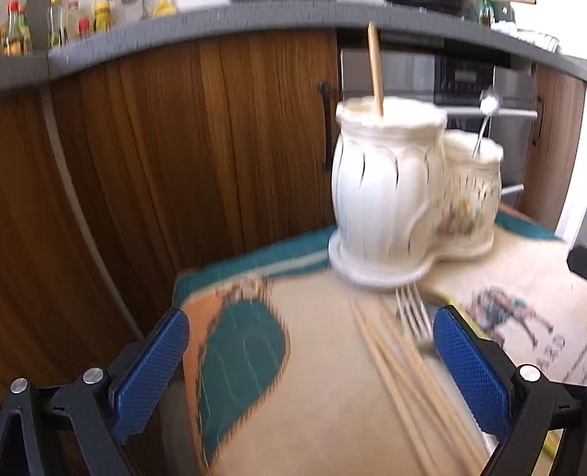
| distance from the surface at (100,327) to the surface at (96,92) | 37.5 centimetres |
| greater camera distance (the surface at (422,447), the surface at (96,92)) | The surface at (96,92) |
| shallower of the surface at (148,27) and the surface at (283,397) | The surface at (283,397) |
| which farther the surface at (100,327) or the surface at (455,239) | The surface at (100,327) |
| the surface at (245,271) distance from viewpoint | 29.5 centimetres |
